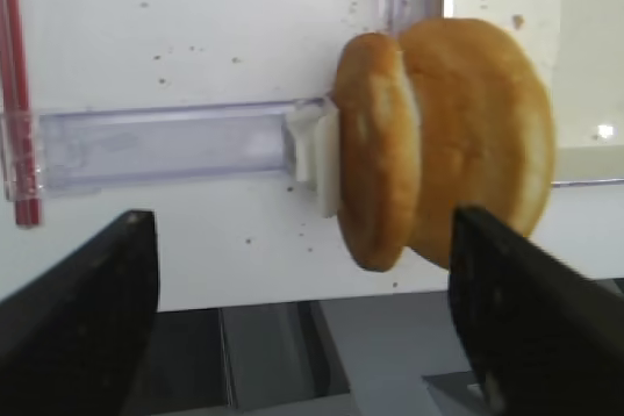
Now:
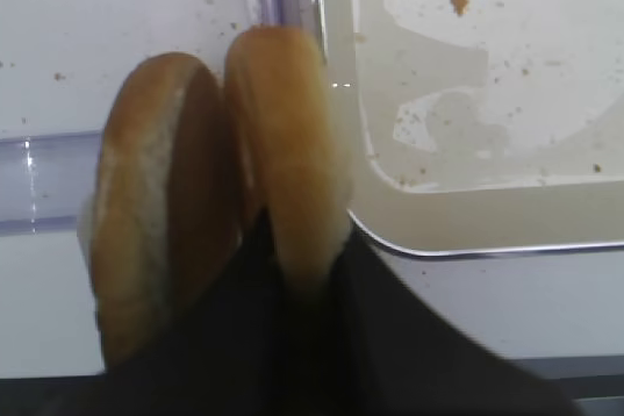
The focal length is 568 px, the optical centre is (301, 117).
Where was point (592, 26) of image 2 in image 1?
[598, 41]
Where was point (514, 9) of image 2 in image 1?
[552, 28]
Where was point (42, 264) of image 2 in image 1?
[195, 209]
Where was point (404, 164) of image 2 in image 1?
hidden
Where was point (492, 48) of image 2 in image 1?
[537, 52]
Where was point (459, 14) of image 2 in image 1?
[517, 29]
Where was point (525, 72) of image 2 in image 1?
[557, 70]
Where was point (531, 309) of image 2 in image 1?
[553, 243]
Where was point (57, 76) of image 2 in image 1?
[234, 59]
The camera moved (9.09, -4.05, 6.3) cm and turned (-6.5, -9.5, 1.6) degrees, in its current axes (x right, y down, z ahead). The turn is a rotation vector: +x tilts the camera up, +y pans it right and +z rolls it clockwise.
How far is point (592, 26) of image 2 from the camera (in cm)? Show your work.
In image 1: (598, 41)
Lens distortion: small
Corrected for the turn = (598, 41) rotated by (6.5, 9.5, -1.6) degrees = (737, -50)
Shift in x = 737 - 592 = 145 px
Pixels from centre = 737 - 301 = 436 px
Depth = (focal length * move right - pixels from centre * move ahead) / shift = (568 * 9.09 - 436 * 6.3) / 145 = (5163.12 - 2746.8) / 145 = 2416.32 / 145 = 16.7 cm
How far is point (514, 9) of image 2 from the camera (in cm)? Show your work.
In image 1: (552, 28)
Lens distortion: small
Corrected for the turn = (552, 28) rotated by (6.5, 9.5, -1.6) degrees = (680, -61)
Shift in x = 680 - 514 = 166 px
Pixels from centre = 680 - 301 = 379 px
Depth = (focal length * move right - pixels from centre * move ahead) / shift = (568 * 9.09 - 379 * 6.3) / 166 = (5163.12 - 2387.7) / 166 = 2775.42 / 166 = 16.7 cm
